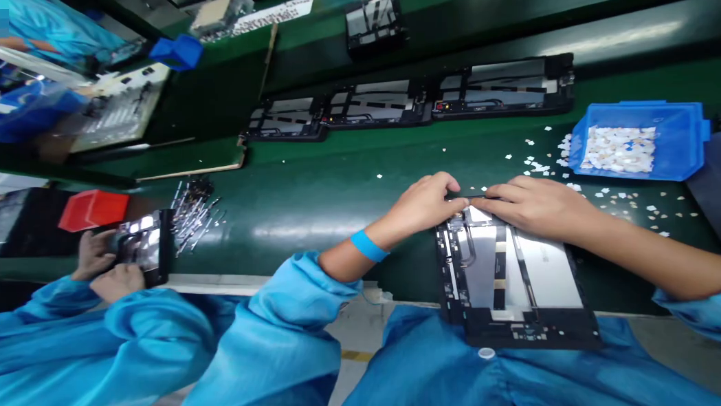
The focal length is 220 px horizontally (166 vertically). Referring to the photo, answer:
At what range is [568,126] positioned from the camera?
12.17 inches

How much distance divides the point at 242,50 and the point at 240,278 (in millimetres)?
899

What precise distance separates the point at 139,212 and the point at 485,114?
39.97 inches

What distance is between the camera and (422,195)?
0.883ft

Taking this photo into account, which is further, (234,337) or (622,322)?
(622,322)

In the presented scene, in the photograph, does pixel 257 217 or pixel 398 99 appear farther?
pixel 257 217

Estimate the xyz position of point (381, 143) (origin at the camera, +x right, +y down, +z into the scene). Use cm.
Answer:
(4.8, -17.1, 46.9)

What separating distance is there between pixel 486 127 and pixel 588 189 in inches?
8.83

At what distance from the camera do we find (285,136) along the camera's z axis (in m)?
0.571

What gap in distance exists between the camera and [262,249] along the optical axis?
1.745 feet

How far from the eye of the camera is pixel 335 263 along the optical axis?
0.897 ft

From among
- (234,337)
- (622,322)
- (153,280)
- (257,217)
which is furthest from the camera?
(153,280)

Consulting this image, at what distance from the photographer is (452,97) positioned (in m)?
0.400

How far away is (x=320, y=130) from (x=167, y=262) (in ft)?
1.922

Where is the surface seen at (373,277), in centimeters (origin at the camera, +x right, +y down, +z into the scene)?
(2.7, 18.0, 41.1)

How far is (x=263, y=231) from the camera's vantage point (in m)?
0.545

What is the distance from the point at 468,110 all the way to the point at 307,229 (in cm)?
45.3

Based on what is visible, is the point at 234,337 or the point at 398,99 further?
the point at 398,99

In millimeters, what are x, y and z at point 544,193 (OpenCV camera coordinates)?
(214, -15, 218)

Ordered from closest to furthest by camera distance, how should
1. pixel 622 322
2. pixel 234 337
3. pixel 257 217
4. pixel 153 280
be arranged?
pixel 234 337 → pixel 622 322 → pixel 257 217 → pixel 153 280

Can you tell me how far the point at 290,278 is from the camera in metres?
0.279

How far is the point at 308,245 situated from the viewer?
0.484m

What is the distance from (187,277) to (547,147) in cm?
86.0
